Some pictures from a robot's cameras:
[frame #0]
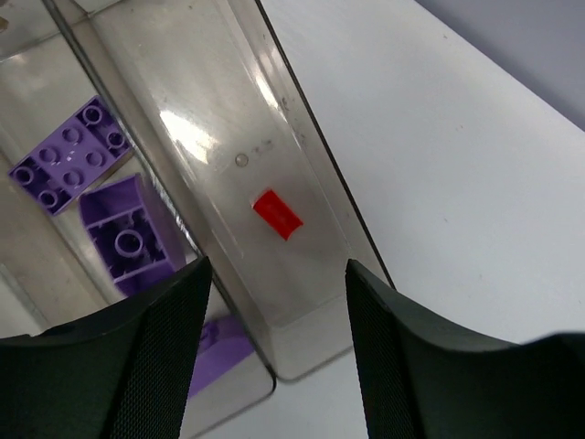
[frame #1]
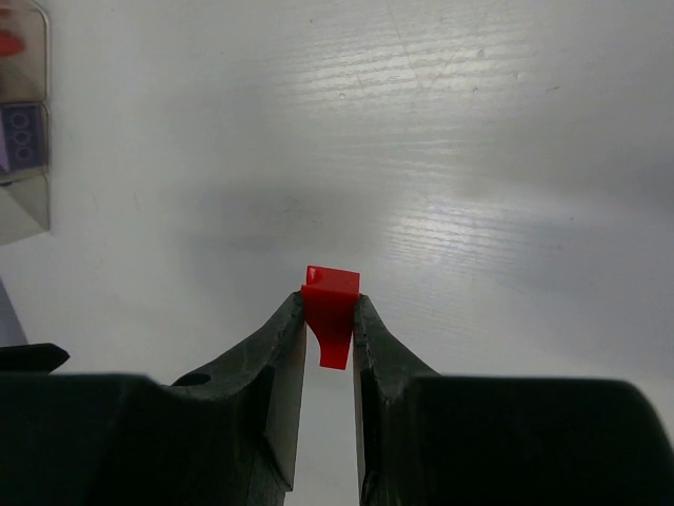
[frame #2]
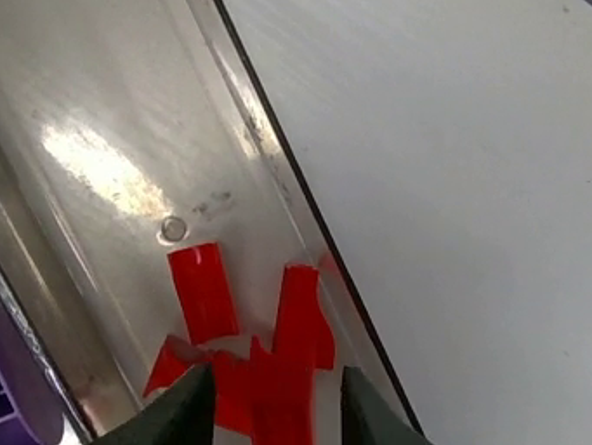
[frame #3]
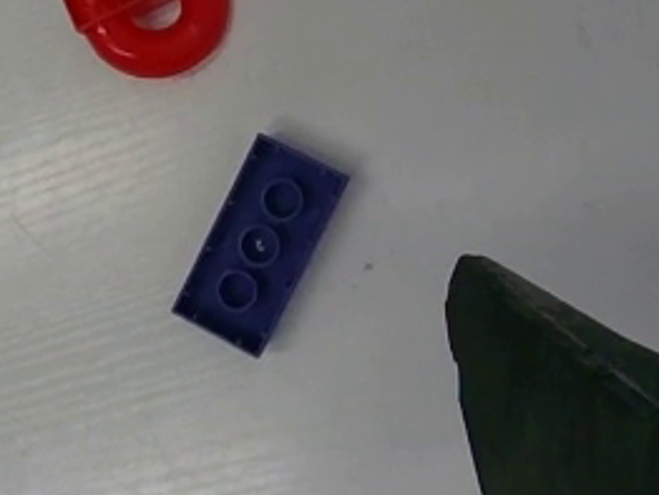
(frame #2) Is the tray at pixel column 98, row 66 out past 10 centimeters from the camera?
Yes.
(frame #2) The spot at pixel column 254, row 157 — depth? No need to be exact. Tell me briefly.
Estimated at 23 centimeters.
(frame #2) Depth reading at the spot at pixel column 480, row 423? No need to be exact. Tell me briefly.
Maybe 24 centimeters.
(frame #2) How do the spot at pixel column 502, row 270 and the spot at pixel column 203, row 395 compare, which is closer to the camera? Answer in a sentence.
Pretty sure it's the spot at pixel column 203, row 395.
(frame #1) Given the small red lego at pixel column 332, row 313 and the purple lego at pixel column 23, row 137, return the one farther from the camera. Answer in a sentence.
That would be the purple lego.
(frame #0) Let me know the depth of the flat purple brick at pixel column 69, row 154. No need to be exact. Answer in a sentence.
The camera is 19 centimeters from the flat purple brick at pixel column 69, row 154.
